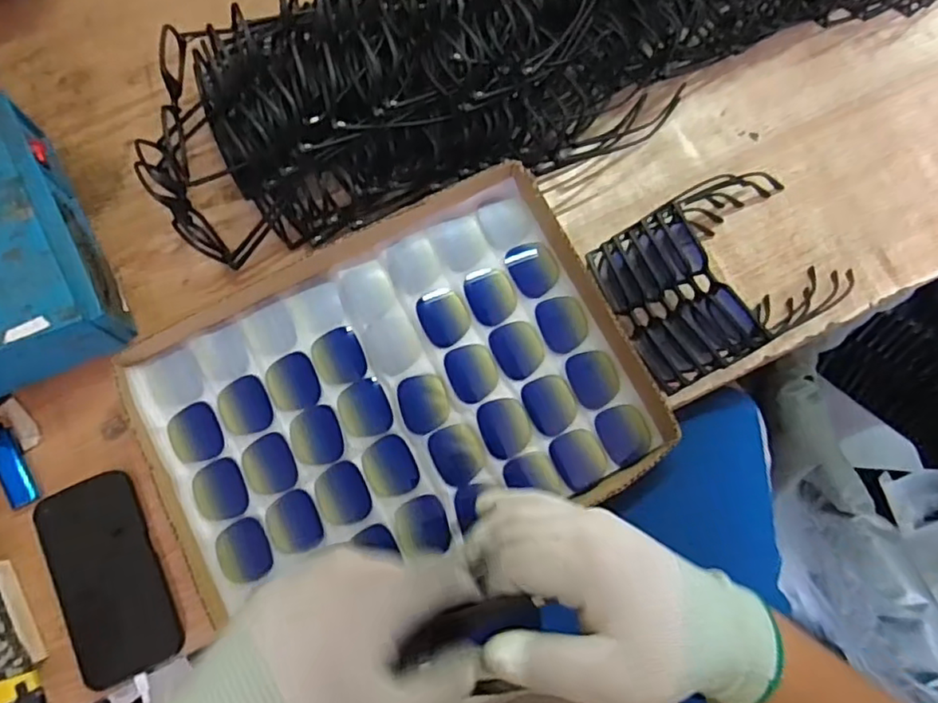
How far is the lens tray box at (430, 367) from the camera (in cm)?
53.6
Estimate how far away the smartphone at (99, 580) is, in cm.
52.3
